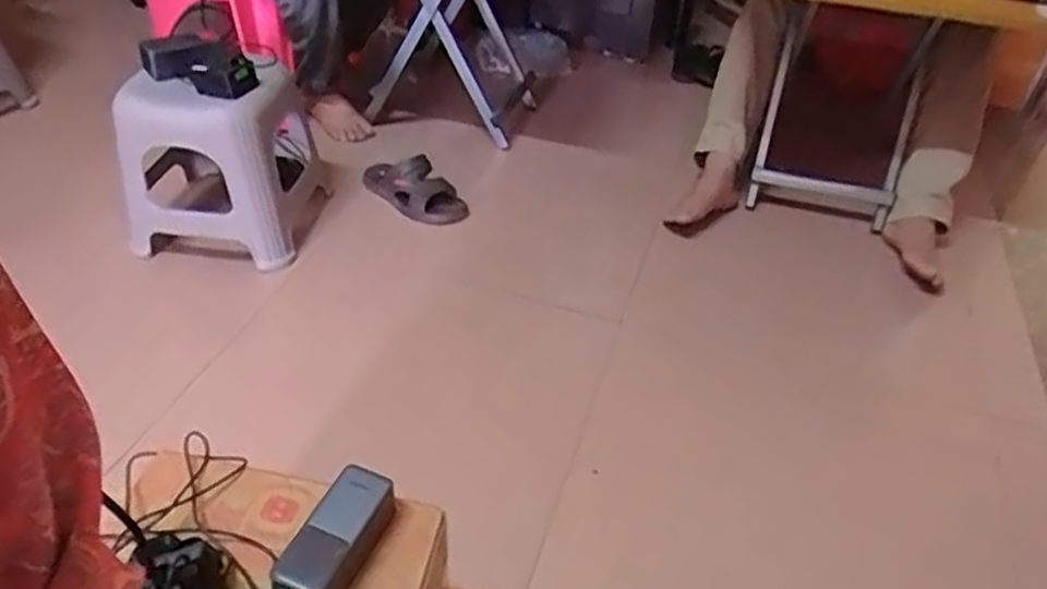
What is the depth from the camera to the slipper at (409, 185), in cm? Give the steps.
Edges: (379, 163), (460, 221)
Physical span parallel to the image plane ≈ 20.7 cm
Span in the image = √((460 - 379)² + (221 - 163)²) = 100 px
Focal length ≈ 750 px
Distance from the camera = focal length × physical span / span in the image = 750 × 20.7 / 100 = 155.2 cm
